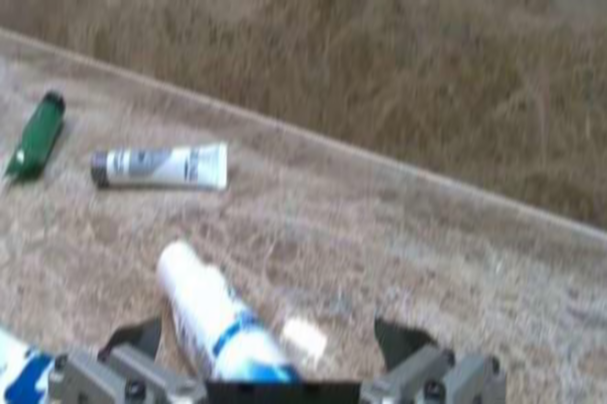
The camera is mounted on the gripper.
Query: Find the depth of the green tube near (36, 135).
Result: about 41.7 centimeters
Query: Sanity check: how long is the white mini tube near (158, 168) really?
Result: about 11.5 centimeters
